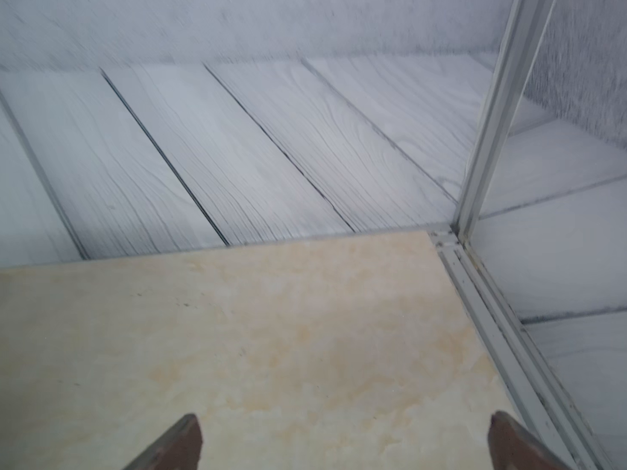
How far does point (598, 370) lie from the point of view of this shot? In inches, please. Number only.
10.7

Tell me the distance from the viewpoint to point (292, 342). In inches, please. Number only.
13.8

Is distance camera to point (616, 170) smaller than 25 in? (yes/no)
yes

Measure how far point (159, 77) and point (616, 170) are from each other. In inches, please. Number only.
21.8

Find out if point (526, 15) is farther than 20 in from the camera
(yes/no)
no

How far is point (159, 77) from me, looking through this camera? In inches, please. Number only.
16.6

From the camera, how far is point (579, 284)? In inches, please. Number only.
12.0

